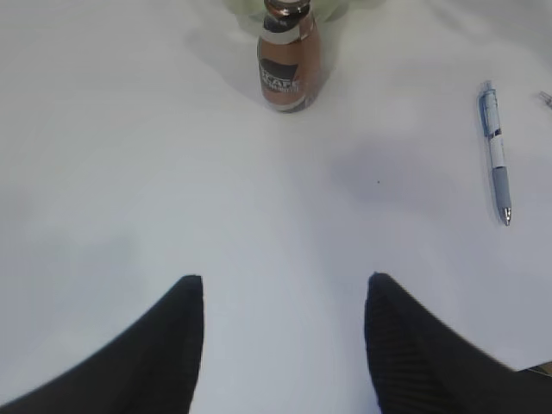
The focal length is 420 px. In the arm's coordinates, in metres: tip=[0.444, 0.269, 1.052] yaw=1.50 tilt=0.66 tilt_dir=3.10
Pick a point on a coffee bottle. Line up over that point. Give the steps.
Coffee bottle: pixel (288, 52)
Going straight down, the gripper lands at: (286, 316)
Error right in the picture ≈ 0.001 m
Error up in the picture ≈ 0.206 m
Picture right, in the arm's axes = (cos(yaw), sin(yaw)) = (cos(1.50), sin(1.50)) = (0.071, 0.997)
Picture up, in the arm's axes = (-sin(yaw), cos(yaw)) = (-0.997, 0.071)
Move = error right × picture right + error up × picture up = 0.001 × (0.071, 0.997) + 0.206 × (-0.997, 0.071) = (-0.205, 0.016) m
New position = tip + move = (0.444, 0.269) + (-0.205, 0.016) = (0.239, 0.285) m
Distance to move = √((-0.205)² + 0.016²) = 0.206 m
Lined up before the move (within 0.02 m)? 0.206 ≥ 0.02, so no
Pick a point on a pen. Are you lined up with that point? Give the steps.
Pen: pixel (489, 103)
Going straight down, the gripper lands at: (286, 316)
Error right in the picture ≈ 0.202 m
Error up in the picture ≈ 0.206 m
Picture right, in the arm's axes = (cos(yaw), sin(yaw)) = (cos(1.50), sin(1.50)) = (0.071, 0.997)
Picture up, in the arm's axes = (-sin(yaw), cos(yaw)) = (-0.997, 0.071)
Move = error right × picture right + error up × picture up = 0.202 × (0.071, 0.997) + 0.206 × (-0.997, 0.071) = (-0.191, 0.216) m
New position = tip + move = (0.444, 0.269) + (-0.191, 0.216) = (0.253, 0.485) m
Distance to move = √((-0.191)² + 0.216²) = 0.288 m
Lined up (within 0.02 m)? 0.288 ≥ 0.02, so no
